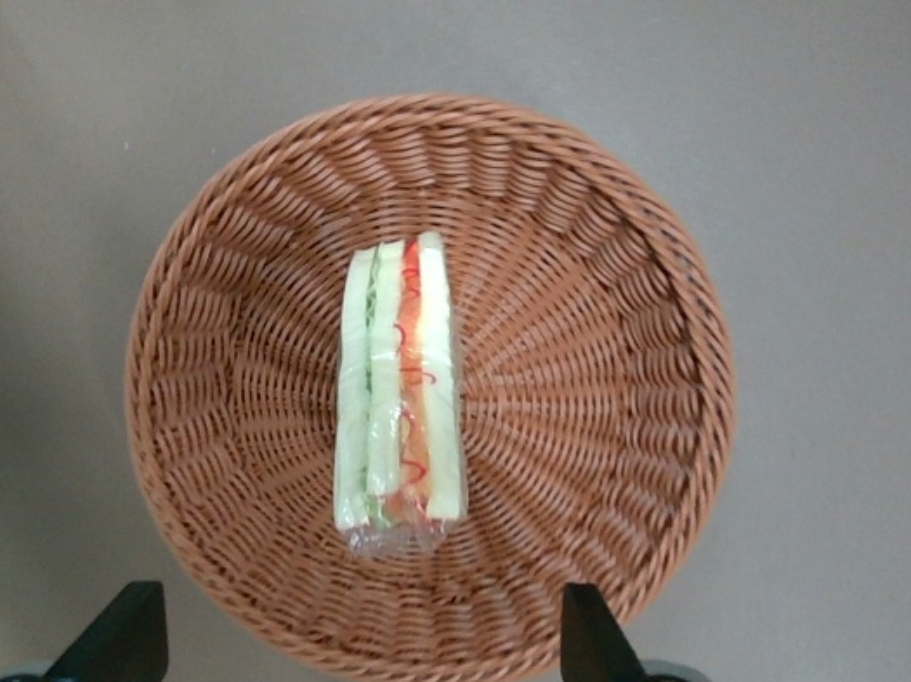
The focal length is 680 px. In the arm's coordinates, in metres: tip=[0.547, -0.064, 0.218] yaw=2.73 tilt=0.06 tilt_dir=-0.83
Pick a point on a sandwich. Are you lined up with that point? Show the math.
Sandwich: pixel (399, 394)
Spot straight below the gripper: (400, 478)
Offset right in the picture ≈ -0.001 m
Offset up in the picture ≈ 0.028 m
Picture right, in the arm's axes = (cos(yaw), sin(yaw)) = (cos(2.73), sin(2.73)) = (-0.916, 0.400)
Picture up, in the arm's axes = (-sin(yaw), cos(yaw)) = (-0.400, -0.916)
Move = offset right × picture right + offset up × picture up = -0.001 × (-0.916, 0.400) + 0.028 × (-0.400, -0.916) = (-0.010, -0.026) m
New position = tip + move = (0.547, -0.064) + (-0.010, -0.026) = (0.537, -0.090) m
Length of the move = √((-0.010)² + (-0.026)²) = 0.028 m
Lined up (within 0.02 m)? 0.028 ≥ 0.02, so no
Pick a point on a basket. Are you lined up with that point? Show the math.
Basket: pixel (608, 387)
Spot straight below the gripper: (400, 478)
Offset right in the picture ≈ 0.103 m
Offset up in the picture ≈ 0.017 m
Picture right, in the arm's axes = (cos(yaw), sin(yaw)) = (cos(2.73), sin(2.73)) = (-0.916, 0.400)
Picture up, in the arm's axes = (-sin(yaw), cos(yaw)) = (-0.400, -0.916)
Move = offset right × picture right + offset up × picture up = 0.103 × (-0.916, 0.400) + 0.017 × (-0.400, -0.916) = (-0.101, 0.026) m
New position = tip + move = (0.547, -0.064) + (-0.101, 0.026) = (0.446, -0.038) m
Length of the move = √((-0.101)² + 0.026²) = 0.104 m
Lined up (within 0.02 m)? 0.104 ≥ 0.02, so no
